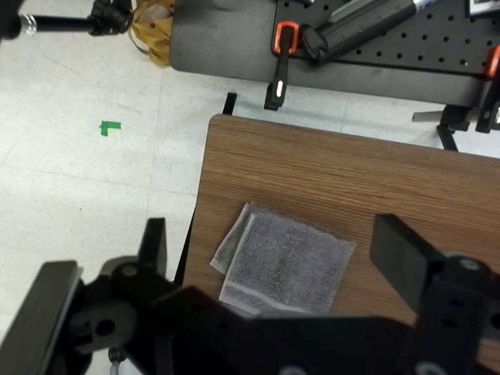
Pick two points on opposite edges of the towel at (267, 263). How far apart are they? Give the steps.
Real size ≈ 18.9 cm
Opposite edges: (221, 245), (335, 291)
Apparent size = sqrt((335 - 221)^2 + (291 - 245)^2) = 123 px
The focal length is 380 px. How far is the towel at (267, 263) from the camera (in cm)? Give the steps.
Depth = focal length * real size / apparent size = 380 * 18.9 / 123 = 58.4 cm
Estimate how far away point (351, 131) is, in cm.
130.6
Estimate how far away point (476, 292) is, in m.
0.095
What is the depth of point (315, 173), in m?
0.582
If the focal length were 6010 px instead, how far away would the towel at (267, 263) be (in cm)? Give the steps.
Depth = focal length * real size / apparent size = 6010 * 18.9 / 123 = 923.5 cm
